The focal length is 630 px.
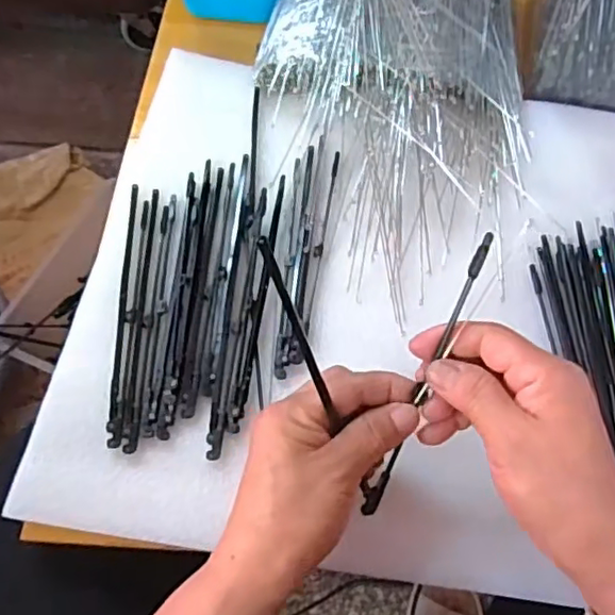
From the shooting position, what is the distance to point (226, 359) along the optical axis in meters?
0.407

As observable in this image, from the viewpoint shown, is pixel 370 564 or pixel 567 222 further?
pixel 567 222

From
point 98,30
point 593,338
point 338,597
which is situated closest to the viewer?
point 593,338

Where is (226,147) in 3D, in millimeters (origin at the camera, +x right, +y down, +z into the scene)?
(-61, -122, 483)

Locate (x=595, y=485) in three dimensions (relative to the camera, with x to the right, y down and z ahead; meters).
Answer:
(0.123, 0.076, 0.261)

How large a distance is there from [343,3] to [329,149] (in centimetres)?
12.0

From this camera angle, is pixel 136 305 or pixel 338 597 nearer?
pixel 136 305

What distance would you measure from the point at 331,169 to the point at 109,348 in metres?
0.201

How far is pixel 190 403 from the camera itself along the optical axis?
15.51 inches

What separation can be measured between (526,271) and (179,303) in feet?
0.796

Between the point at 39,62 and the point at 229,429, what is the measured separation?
105.4 cm

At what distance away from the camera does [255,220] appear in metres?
0.448

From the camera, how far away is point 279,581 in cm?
28.6

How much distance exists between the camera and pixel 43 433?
0.385 metres

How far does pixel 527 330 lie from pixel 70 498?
12.04 inches

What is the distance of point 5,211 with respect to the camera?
3.450ft

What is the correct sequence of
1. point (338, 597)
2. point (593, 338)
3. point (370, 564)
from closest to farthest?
point (370, 564)
point (593, 338)
point (338, 597)

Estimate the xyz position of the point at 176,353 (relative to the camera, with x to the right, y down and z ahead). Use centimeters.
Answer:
(-8.3, 3.0, 40.8)

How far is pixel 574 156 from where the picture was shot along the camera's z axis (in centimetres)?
48.8

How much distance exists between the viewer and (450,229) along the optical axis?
0.451 m

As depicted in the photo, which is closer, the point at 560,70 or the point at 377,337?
the point at 377,337

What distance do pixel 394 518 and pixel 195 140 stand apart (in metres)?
0.308

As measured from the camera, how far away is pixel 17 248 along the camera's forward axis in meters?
1.031
